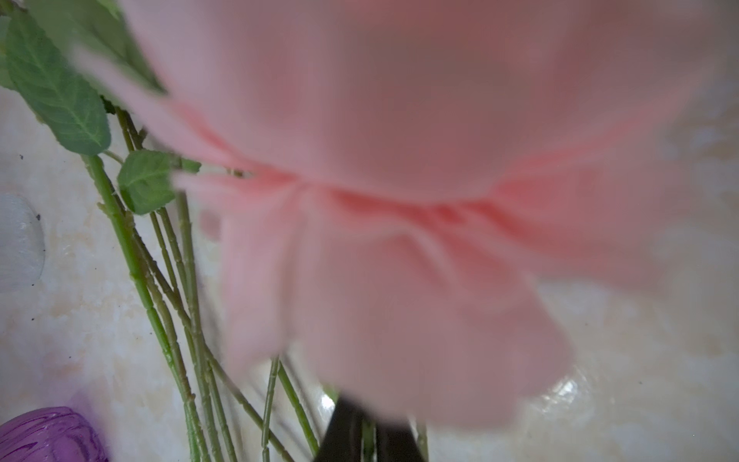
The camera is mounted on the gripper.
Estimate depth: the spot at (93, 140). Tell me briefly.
The camera is separated from the spot at (93, 140) by 14.0 cm.
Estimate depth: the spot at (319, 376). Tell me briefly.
The camera is separated from the spot at (319, 376) by 15.2 cm.
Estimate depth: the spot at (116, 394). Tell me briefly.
The camera is separated from the spot at (116, 394) by 22.1 cm.
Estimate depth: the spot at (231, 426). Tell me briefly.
The camera is separated from the spot at (231, 426) by 18.0 cm.
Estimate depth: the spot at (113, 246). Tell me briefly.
The camera is separated from the spot at (113, 246) by 20.4 cm.
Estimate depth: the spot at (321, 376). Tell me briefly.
The camera is separated from the spot at (321, 376) by 14.9 cm.
